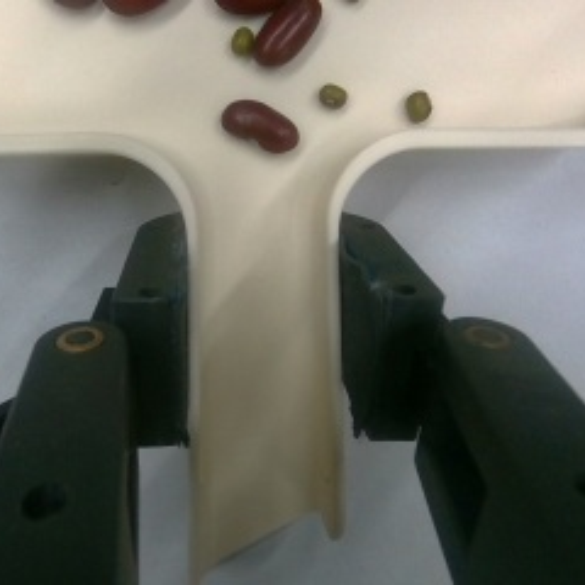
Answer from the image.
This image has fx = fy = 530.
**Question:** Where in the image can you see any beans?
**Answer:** (262, 120)

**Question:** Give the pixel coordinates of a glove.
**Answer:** There isn't a glove in this view.

